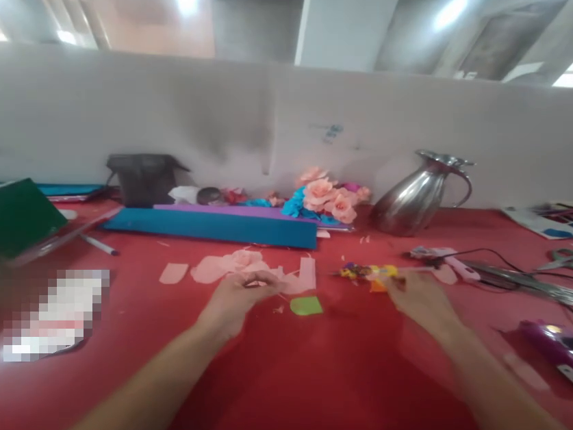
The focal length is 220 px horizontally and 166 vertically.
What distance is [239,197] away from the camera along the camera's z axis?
0.612 meters

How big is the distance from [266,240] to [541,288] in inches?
22.97

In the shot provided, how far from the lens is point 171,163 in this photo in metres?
0.559

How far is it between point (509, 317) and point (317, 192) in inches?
18.18

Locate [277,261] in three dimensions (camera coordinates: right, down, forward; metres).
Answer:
(-0.019, 0.130, 0.445)

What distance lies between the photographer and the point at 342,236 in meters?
0.557

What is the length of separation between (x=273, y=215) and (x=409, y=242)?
0.360 metres

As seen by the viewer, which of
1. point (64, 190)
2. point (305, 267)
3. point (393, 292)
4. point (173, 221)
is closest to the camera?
point (393, 292)

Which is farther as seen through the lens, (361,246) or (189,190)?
(189,190)

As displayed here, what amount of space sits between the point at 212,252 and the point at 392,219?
0.475 meters

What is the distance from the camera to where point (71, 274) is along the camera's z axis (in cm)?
31.4

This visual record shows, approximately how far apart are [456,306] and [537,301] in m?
0.172

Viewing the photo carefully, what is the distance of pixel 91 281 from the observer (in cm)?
33.6

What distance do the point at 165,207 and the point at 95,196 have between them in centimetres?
20.5

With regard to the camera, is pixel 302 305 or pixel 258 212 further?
pixel 258 212

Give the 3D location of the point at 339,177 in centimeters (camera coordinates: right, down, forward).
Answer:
(14.8, -13.8, 62.9)

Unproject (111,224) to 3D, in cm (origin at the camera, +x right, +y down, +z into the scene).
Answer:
(-40.6, 2.9, 47.3)

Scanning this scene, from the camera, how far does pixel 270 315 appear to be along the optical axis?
32.7 cm

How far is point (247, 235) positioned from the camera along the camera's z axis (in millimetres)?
496

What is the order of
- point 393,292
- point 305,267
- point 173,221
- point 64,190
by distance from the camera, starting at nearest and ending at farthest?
point 393,292
point 305,267
point 173,221
point 64,190

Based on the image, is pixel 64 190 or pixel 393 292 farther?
pixel 64 190

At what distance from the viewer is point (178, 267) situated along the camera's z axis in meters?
0.396

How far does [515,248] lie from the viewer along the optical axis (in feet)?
1.949
